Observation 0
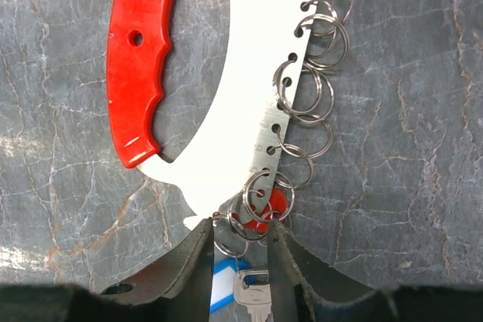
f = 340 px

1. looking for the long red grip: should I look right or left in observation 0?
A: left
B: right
A
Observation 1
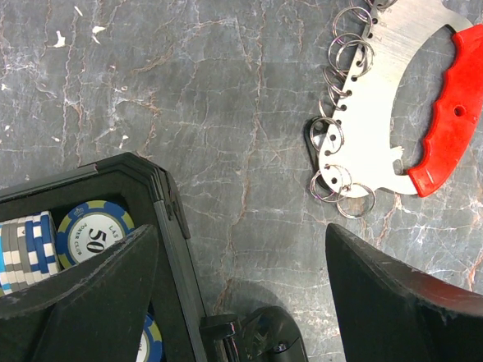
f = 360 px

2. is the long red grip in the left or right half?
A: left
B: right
B
